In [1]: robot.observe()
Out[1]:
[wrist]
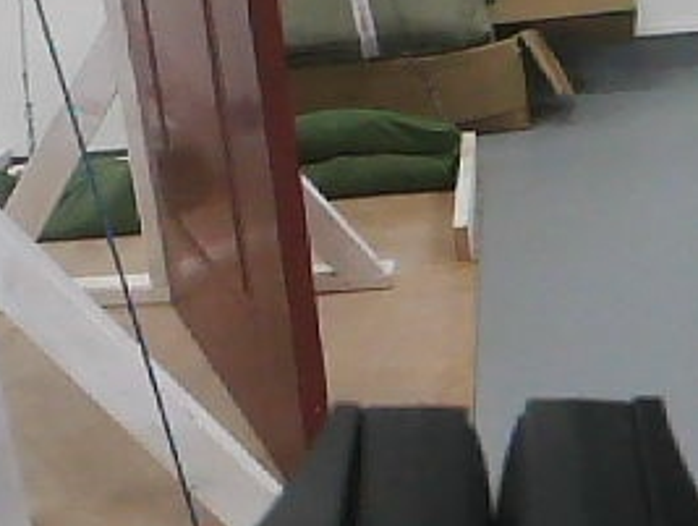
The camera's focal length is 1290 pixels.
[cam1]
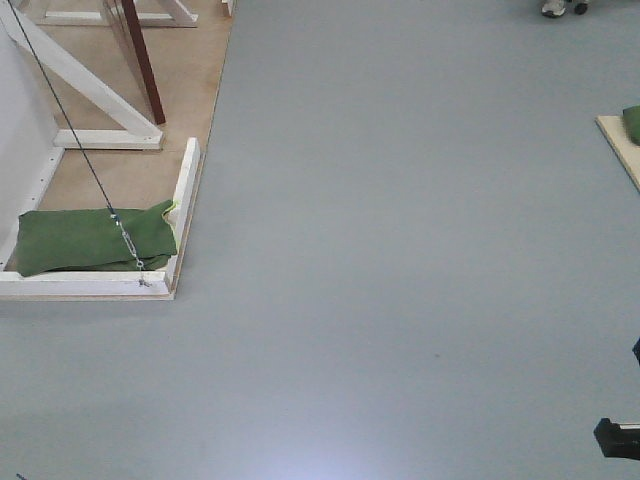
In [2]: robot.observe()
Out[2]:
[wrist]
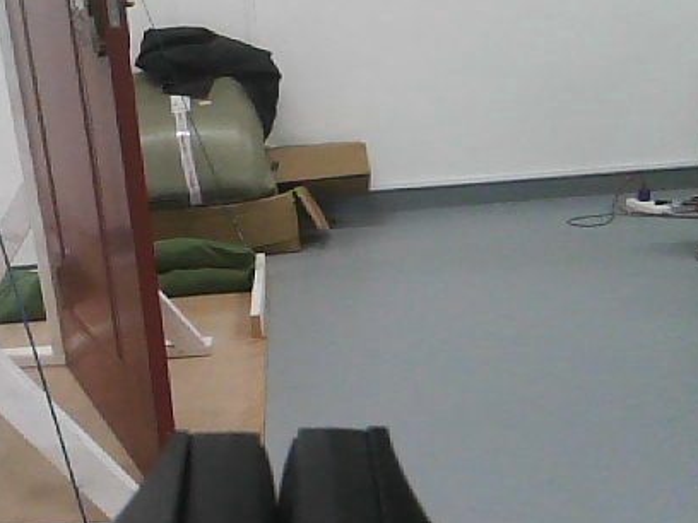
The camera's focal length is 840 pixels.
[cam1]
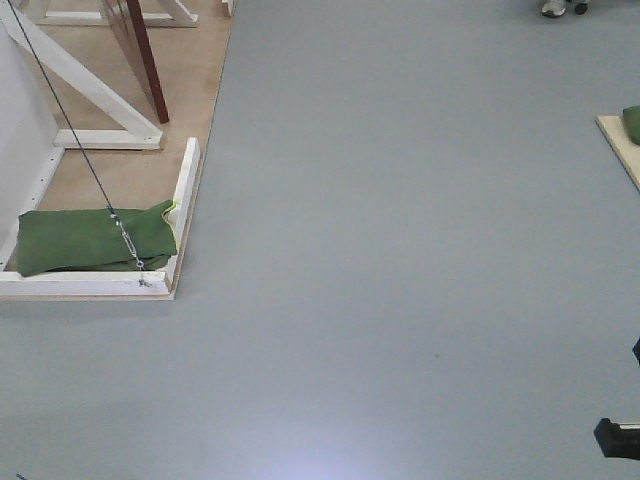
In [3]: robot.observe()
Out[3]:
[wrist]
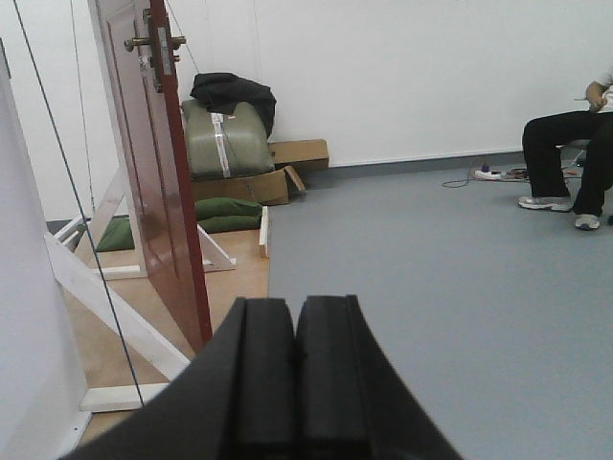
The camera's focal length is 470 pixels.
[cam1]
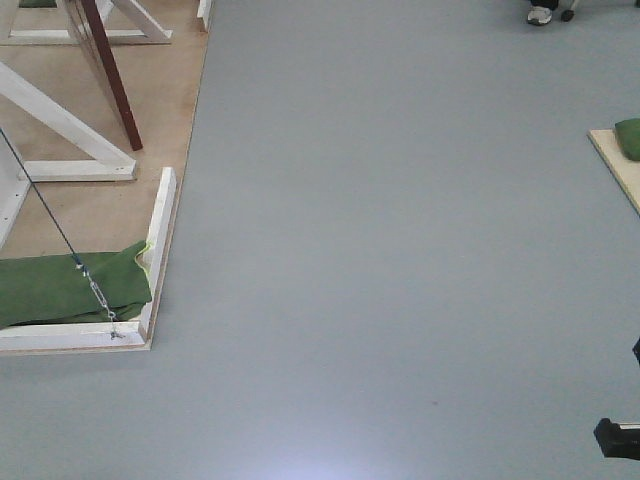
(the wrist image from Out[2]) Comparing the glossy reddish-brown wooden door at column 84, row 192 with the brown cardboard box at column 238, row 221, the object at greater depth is the brown cardboard box.
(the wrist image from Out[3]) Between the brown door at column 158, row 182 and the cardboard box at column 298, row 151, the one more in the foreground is the brown door.
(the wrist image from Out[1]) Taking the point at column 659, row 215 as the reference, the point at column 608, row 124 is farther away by 69 cm.
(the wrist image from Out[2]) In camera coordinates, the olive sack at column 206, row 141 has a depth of 337 cm.
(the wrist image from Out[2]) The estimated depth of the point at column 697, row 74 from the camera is 398 cm.
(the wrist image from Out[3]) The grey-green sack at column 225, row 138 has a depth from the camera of 324 cm.
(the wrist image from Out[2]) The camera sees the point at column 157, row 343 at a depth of 163 cm.
